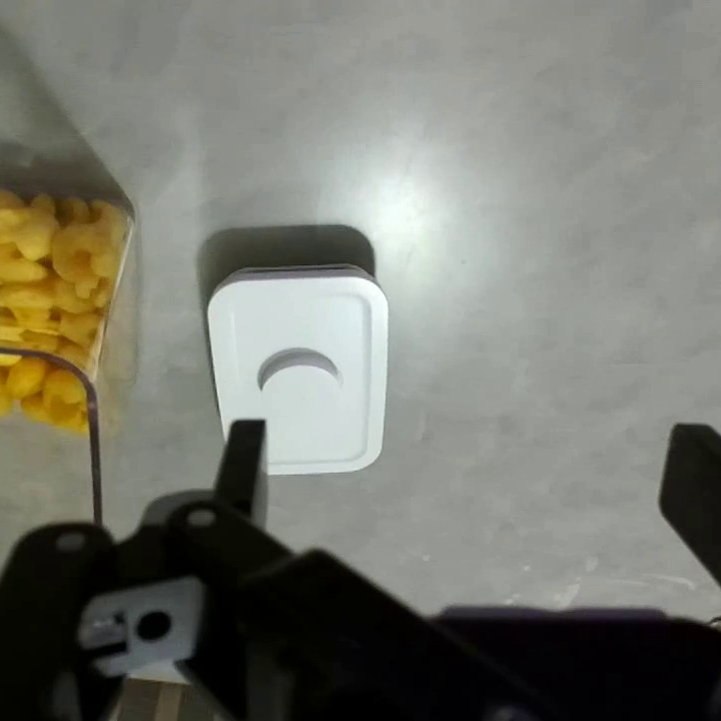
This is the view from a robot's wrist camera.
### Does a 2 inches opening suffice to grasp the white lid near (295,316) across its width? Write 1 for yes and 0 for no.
0

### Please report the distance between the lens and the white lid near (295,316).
0.437 meters

